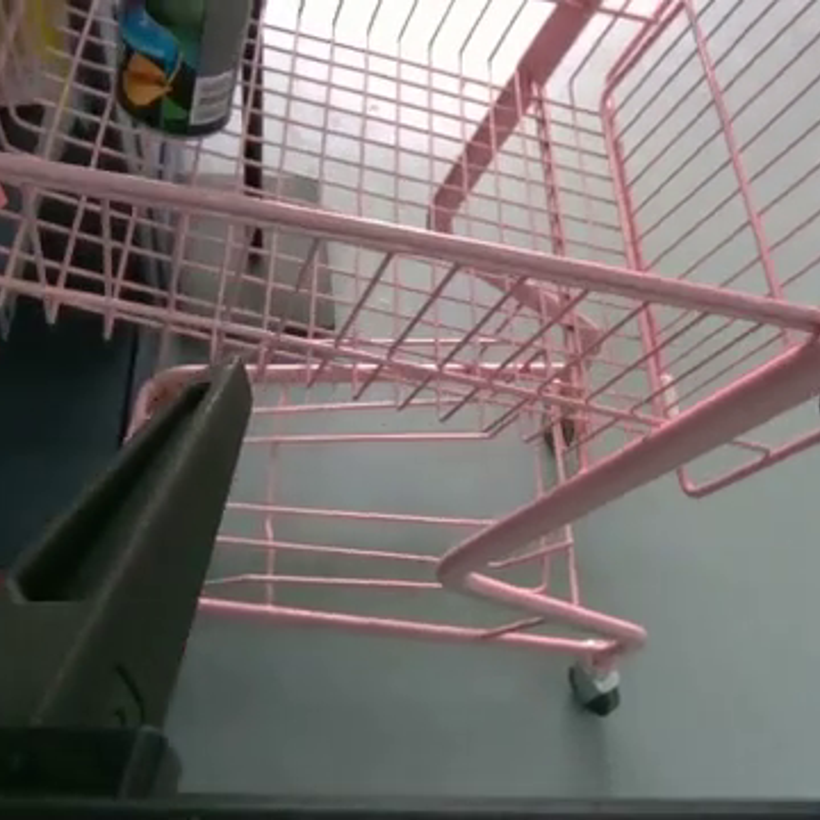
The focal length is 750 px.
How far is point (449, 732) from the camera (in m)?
0.884
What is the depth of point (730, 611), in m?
1.040
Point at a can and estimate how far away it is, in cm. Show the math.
Location: (187, 37)
Edge pixels: (119, 68), (238, 68)
Span in the image = 238 − 119 = 119 px
Physical span ≈ 6.2 cm
Distance = focal length × physical span ÷ span in the image = 750 × 6.2 ÷ 119 = 39.1 cm
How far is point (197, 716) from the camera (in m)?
0.826
